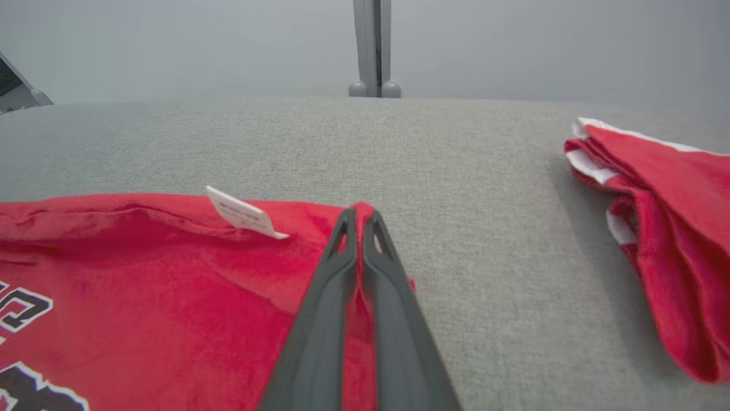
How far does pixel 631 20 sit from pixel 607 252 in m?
0.51

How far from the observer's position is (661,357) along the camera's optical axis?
0.12 m

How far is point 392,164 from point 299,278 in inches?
4.58

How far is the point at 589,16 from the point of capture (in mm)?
432

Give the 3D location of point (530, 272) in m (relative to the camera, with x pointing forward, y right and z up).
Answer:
(0.155, 0.092, -0.038)

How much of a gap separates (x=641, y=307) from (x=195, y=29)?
2.503 feet

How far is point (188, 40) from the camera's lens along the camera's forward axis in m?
0.57

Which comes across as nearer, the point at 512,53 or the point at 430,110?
the point at 430,110

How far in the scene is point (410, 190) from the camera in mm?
201

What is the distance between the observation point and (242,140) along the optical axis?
0.850 feet

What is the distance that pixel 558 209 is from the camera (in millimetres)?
184

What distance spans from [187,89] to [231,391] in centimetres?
75.2

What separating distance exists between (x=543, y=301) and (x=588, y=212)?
0.08 m

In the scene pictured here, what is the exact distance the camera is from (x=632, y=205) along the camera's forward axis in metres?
0.16

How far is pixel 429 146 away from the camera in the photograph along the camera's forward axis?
236mm

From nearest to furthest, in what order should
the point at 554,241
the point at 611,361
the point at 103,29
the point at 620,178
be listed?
the point at 611,361 → the point at 620,178 → the point at 554,241 → the point at 103,29

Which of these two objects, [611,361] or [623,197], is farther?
[623,197]

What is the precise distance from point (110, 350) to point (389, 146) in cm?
22.2

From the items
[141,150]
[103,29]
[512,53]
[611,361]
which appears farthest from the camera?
[103,29]

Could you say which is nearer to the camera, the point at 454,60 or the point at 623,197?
the point at 623,197

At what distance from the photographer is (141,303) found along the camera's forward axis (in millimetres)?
152

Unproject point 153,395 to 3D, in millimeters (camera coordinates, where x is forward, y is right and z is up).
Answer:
(123, -97, -88)

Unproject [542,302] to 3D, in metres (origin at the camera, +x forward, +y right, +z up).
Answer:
(0.144, 0.092, -0.051)
